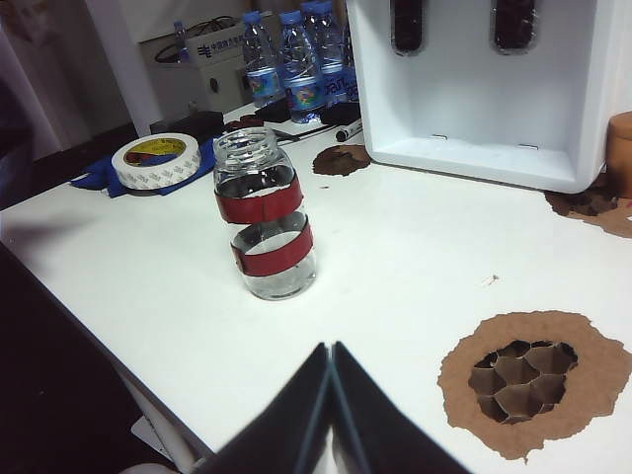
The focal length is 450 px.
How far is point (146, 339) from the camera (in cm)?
35.7
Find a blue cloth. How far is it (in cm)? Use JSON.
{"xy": [102, 177], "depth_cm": 66.1}
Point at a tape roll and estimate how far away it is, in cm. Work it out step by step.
Position in the image: (139, 167)
Opposite edges: (115, 170), (198, 152)
Apparent size = sqrt((198 - 115)^2 + (170 - 152)^2) = 85 px
Physical size: about 10.8 cm
Distance = focal length * physical size / apparent size = 450 * 10.8 / 85 = 57.2 cm
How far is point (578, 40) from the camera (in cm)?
36.8
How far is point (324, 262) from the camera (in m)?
0.399
